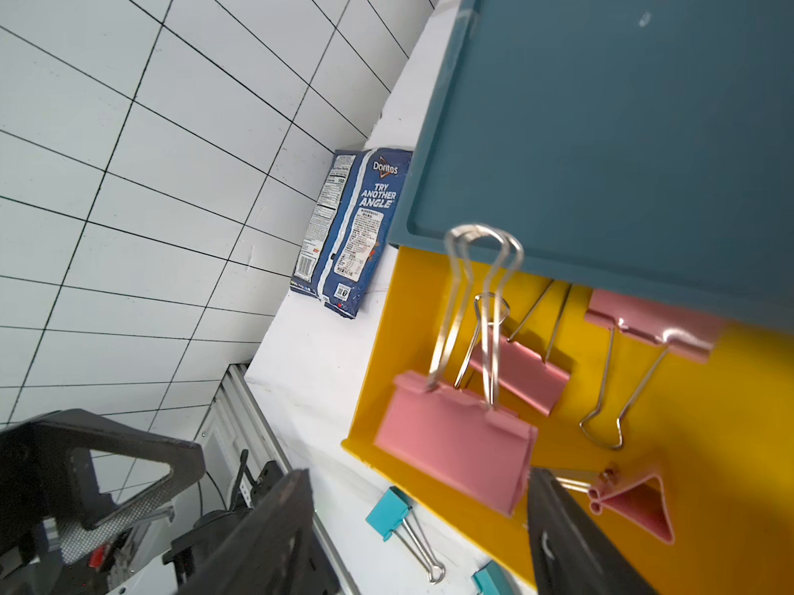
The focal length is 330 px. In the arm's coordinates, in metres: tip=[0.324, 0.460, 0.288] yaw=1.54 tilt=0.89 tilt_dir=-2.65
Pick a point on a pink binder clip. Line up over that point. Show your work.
Pink binder clip: pixel (684, 331)
Where the gripper would land: (478, 464)
Error right in the image ≈ 0.077 m
Error up in the image ≈ 0.050 m
Image right, in the arm's axes = (cos(yaw), sin(yaw)) = (cos(1.54), sin(1.54)) = (0.031, 1.000)
Image up, in the arm's axes = (-sin(yaw), cos(yaw)) = (-1.000, 0.031)
Move = error right × image right + error up × image up = 0.077 × (0.031, 1.000) + 0.050 × (-1.000, 0.031) = (-0.048, 0.079) m
New position = tip + move = (0.324, 0.460) + (-0.048, 0.079) = (0.276, 0.539) m
Length of the move = √((-0.048)² + 0.079²) = 0.092 m
Already lined up (within 0.02 m)? 0.092 ≥ 0.02, so no
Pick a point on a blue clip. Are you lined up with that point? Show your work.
Blue clip: pixel (386, 517)
Where the gripper would land: (478, 464)
Error right in the image ≈ -0.200 m
Error up in the image ≈ -0.097 m
Image right, in the arm's axes = (cos(yaw), sin(yaw)) = (cos(1.54), sin(1.54)) = (0.031, 1.000)
Image up, in the arm's axes = (-sin(yaw), cos(yaw)) = (-1.000, 0.031)
Move = error right × image right + error up × image up = -0.200 × (0.031, 1.000) + (-0.097) × (-1.000, 0.031) = (0.091, -0.203) m
New position = tip + move = (0.324, 0.460) + (0.091, -0.203) = (0.415, 0.257) m
Length of the move = √(0.091² + (-0.203)²) = 0.222 m
Lined up (within 0.02 m)? 0.222 ≥ 0.02, so no
